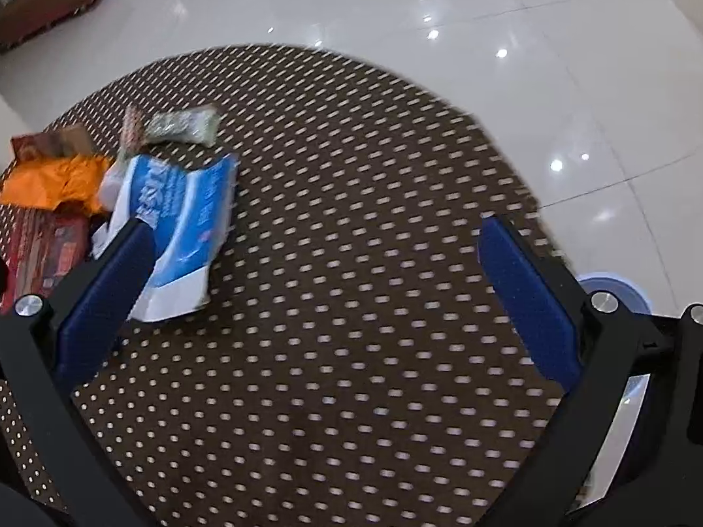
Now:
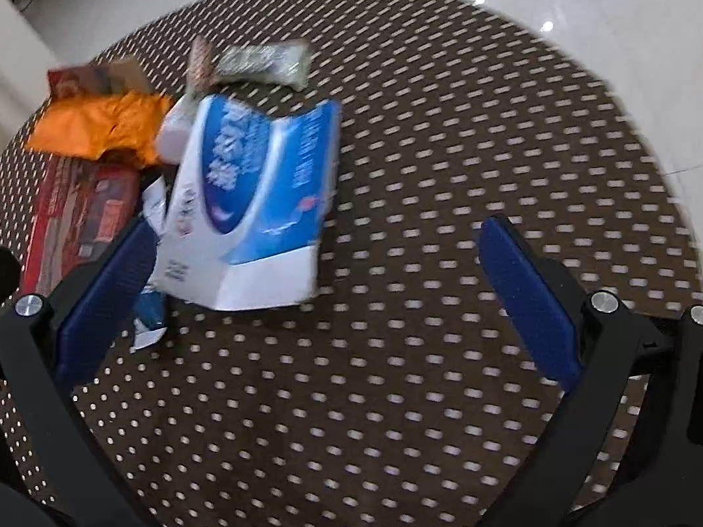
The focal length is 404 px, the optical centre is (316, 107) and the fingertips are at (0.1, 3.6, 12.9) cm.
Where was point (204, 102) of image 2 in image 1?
[132, 161]
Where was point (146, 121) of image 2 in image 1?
[91, 178]
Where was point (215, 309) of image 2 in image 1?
[145, 322]
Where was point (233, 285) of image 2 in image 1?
[157, 302]
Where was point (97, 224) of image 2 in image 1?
[56, 262]
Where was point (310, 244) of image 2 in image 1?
[203, 267]
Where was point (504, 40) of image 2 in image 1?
[391, 95]
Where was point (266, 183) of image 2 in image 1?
[182, 223]
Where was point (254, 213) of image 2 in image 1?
[172, 247]
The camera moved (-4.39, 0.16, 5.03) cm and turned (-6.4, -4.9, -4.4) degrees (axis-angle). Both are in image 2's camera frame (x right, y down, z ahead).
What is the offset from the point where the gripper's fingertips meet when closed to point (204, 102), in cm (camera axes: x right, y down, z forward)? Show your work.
Same point in image 1: (132, 161)
Lens distortion: too large to triangulate
Estimated depth ≈ 21.7 cm
Right of the camera = (x − centre x) × depth / focal length = (204 − 316) × 21.7 / 404 = -6.0 cm
Down from the camera = (y − centre y) × depth / focal length = (102 − 107) × 21.7 / 404 = -0.3 cm
From the fingertips = (right, down, depth) − fingertips = (-6.0, -0.3, 21.7) − (0.1, 3.6, 12.9) = (-6.1, -3.9, 8.8) cm
Would closing now pinch that exact spot? no
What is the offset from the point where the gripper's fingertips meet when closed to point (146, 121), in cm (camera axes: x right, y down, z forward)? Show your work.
Same point in image 1: (91, 178)
Lens distortion: too large to triangulate
Estimated depth ≈ 24.5 cm
Right of the camera ≈ -10.9 cm
Down from the camera ≈ 0.9 cm
From the fingertips = (right, down, depth) − fingertips = (-10.9, 0.9, 24.5) − (0.1, 3.6, 12.9) = (-11.0, -2.7, 11.6) cm
Would closing now pinch that exact spot? no
